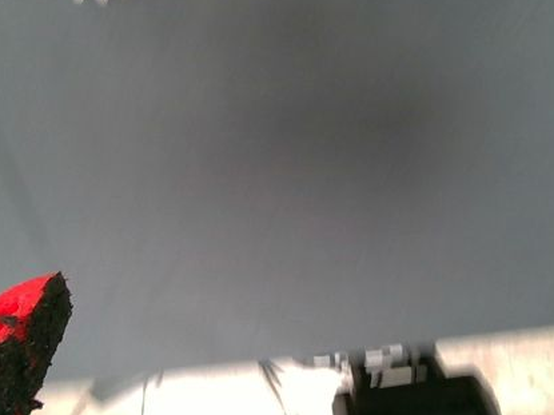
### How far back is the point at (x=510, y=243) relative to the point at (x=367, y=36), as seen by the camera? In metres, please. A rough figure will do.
About 0.06 metres further away.

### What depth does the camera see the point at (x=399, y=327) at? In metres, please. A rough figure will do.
Looks like 0.31 metres.

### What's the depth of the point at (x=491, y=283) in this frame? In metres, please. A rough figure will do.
About 0.29 metres.

